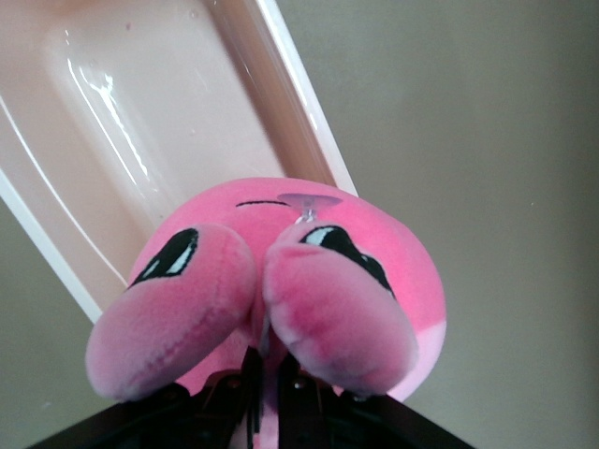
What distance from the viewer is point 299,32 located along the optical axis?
37.4 cm

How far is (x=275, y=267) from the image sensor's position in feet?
0.369

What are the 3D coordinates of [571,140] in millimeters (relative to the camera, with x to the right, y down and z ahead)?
(326, -103, 434)

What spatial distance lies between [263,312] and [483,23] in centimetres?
41.9

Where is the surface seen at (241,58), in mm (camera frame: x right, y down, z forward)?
(-62, -173, 372)

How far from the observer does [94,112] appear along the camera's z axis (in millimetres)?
368

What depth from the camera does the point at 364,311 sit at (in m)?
0.103

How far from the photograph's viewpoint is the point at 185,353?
0.099 metres

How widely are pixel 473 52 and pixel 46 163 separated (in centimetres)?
44.3

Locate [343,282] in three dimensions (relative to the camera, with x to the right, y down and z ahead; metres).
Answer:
(0.012, 0.017, 0.107)

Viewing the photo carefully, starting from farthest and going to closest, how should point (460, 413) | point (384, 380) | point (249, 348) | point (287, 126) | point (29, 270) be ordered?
1. point (460, 413)
2. point (29, 270)
3. point (287, 126)
4. point (249, 348)
5. point (384, 380)

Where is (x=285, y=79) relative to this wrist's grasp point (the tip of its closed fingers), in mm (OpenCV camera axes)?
(-1, -172, 112)

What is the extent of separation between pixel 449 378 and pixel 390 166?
1.040 feet

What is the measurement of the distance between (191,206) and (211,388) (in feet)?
0.274

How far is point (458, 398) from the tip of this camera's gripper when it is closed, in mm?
467

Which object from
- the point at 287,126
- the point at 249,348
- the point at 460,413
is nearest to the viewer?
the point at 249,348

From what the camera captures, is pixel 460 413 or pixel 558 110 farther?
pixel 460 413

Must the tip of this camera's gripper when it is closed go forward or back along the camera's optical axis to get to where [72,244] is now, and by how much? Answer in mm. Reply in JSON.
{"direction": "forward", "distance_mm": 128}

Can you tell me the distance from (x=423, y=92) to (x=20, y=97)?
39.5cm

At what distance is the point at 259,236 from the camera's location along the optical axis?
0.145m

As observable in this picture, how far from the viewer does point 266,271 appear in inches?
4.50

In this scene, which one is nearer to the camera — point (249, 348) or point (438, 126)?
point (249, 348)

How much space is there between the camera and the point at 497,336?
0.498 m

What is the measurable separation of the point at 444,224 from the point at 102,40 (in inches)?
16.75

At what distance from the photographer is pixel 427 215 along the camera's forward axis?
44.1 cm

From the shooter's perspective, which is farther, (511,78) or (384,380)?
(511,78)

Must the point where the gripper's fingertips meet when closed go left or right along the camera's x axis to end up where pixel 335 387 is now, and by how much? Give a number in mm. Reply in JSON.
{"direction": "right", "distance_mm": 22}
